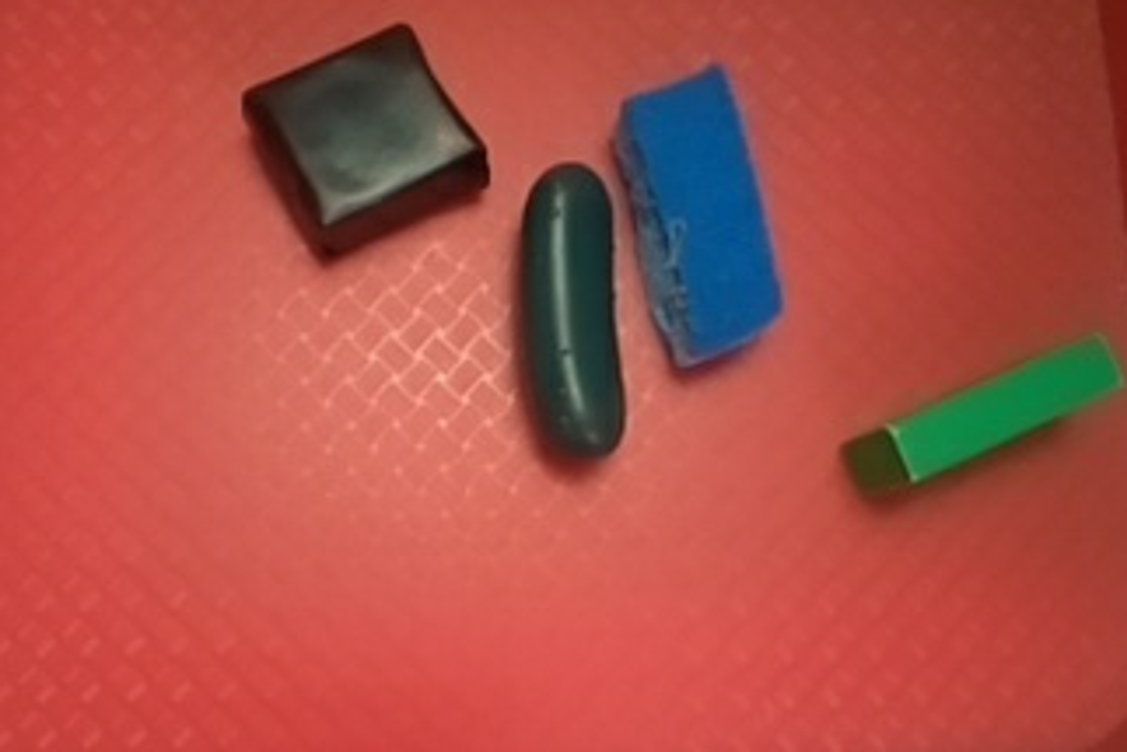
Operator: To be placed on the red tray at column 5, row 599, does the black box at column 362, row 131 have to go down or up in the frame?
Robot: down
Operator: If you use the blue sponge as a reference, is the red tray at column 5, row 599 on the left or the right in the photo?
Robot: left
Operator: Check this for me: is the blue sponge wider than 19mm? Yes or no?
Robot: Yes
